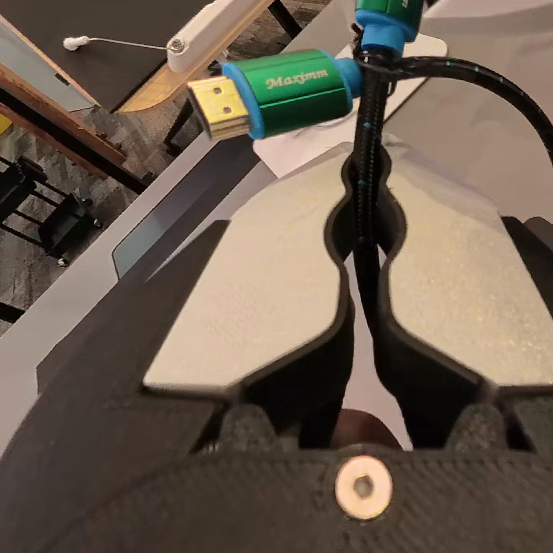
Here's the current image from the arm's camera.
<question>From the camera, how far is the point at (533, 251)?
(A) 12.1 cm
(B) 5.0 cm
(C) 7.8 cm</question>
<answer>C</answer>
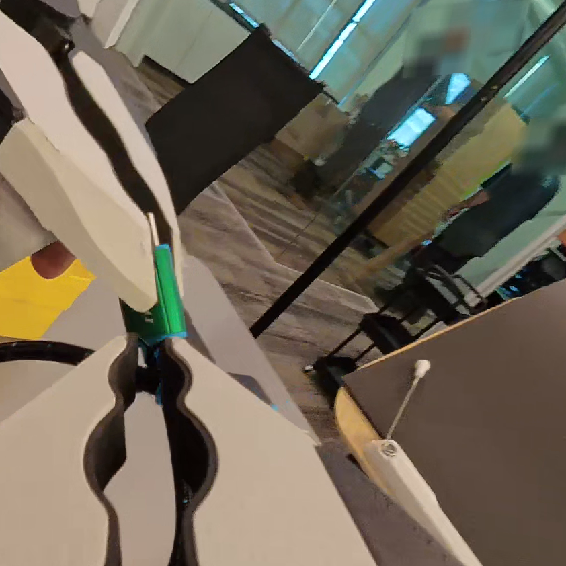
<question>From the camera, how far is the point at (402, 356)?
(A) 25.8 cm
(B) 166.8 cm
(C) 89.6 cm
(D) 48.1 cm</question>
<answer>D</answer>
